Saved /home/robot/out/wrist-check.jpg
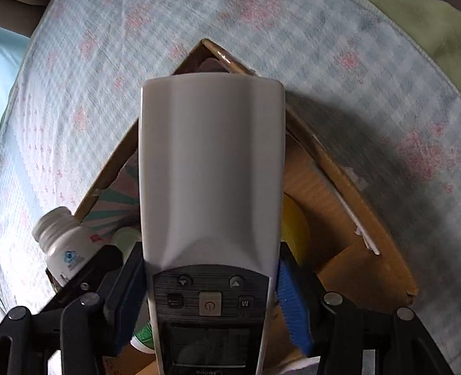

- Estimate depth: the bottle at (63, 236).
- 14.4cm
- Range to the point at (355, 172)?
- 18.5cm
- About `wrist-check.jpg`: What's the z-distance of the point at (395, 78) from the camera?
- 16.0cm
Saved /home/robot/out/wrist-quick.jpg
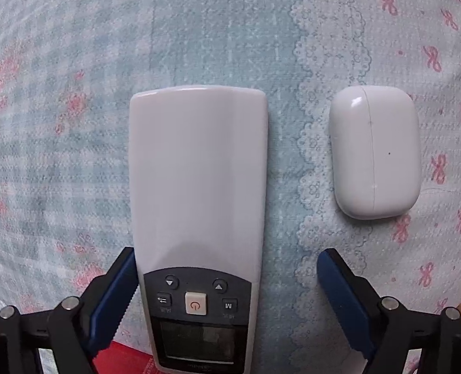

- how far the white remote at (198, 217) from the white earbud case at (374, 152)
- 7.5cm
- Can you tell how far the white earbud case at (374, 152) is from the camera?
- 8.7cm
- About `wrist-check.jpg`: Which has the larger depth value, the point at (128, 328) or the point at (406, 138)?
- The point at (406, 138)
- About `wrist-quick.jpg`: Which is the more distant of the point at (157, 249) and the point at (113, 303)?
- The point at (157, 249)
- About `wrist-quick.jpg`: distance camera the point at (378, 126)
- 8.5cm
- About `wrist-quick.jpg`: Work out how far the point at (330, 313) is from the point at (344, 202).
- 6.6cm
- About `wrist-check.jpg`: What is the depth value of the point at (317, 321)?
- 7.0cm
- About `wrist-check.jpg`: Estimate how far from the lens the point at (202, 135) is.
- 9.1cm
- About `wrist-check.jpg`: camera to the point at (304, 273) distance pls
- 9.2cm
